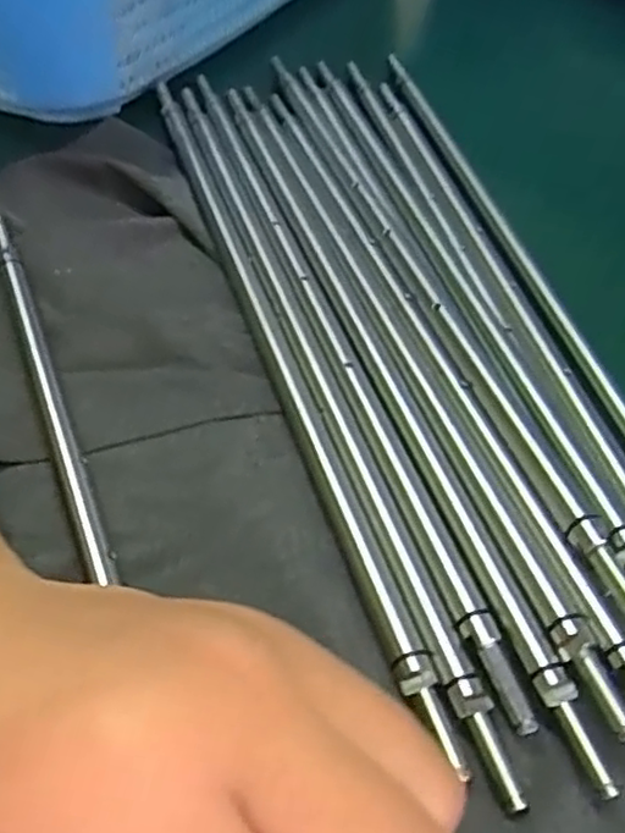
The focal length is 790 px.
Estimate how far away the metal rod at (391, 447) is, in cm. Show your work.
Endpoints: (235, 117), (619, 795)
True size ≈ 21.6 cm
Size in the image = √((619 − 235)² + (795 − 117)²) = 779 px
Distance from the camera = focal length × true size ÷ size in the image = 790 × 21.6 ÷ 779 = 21.9 cm
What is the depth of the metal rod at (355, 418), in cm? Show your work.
Endpoints: (227, 93), (525, 815)
True size ≈ 22.0 cm
Size in the image = √((525 − 227)² + (815 − 93)²) = 781 px
Distance from the camera = focal length × true size ÷ size in the image = 790 × 22.0 ÷ 781 = 22.3 cm
